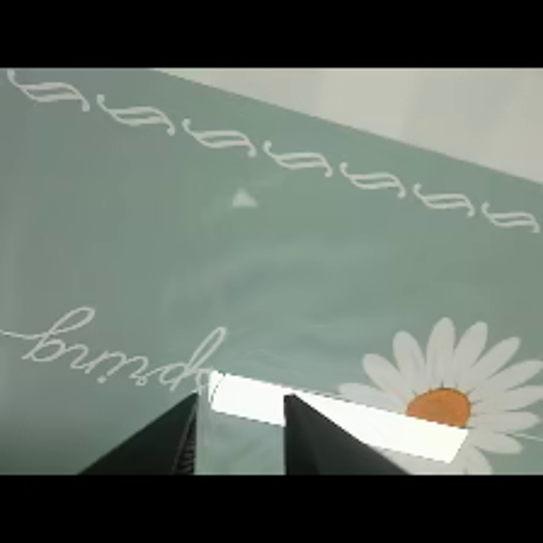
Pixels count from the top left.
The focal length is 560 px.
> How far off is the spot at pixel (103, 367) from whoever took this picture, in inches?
11.4 in
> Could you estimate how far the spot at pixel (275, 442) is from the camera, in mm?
322 mm
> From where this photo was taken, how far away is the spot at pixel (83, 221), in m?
0.255 m
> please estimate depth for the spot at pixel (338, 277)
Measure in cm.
27.7 cm
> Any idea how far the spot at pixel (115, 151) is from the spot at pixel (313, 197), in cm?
9.2 cm
